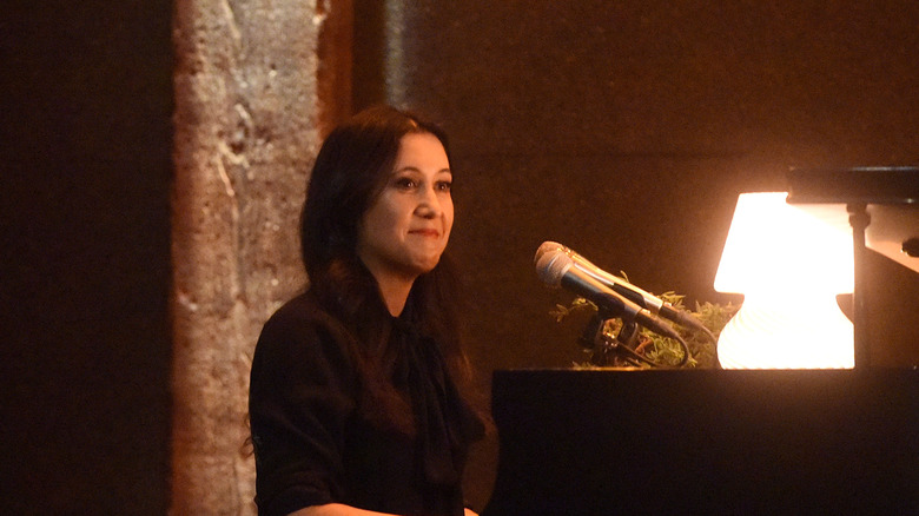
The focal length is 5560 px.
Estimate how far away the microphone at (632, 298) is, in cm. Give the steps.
Edge pixels: (535, 251), (715, 343)
Physical span parallel to the image plane ≈ 25.1 cm
Apparent span = √((715 - 535)² + (343 - 251)²) = 202 px
Depth = focal length · physical span / apparent span = 5560 · 25.1 / 202 = 690.9 cm
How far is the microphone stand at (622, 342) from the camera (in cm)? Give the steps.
Edge pixels: (578, 341), (651, 341)
Physical span parallel to the image plane ≈ 9.3 cm
Apparent span = 651 - 578 = 73 px
Depth = focal length · physical span / apparent span = 5560 · 9.3 / 73 = 708.3 cm
